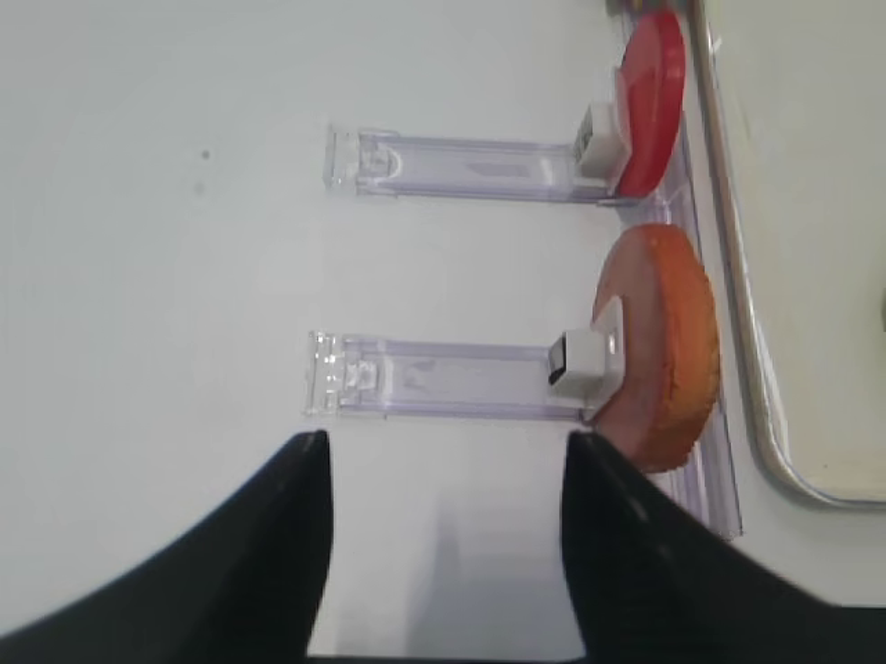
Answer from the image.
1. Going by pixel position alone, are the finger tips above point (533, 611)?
Yes.
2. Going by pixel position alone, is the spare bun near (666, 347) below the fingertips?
No.
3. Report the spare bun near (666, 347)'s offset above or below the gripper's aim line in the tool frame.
You'd move 0.024 metres down.
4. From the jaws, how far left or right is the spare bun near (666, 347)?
Maybe 0.072 metres right.
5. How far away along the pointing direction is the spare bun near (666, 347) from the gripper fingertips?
Estimated 0.096 metres.
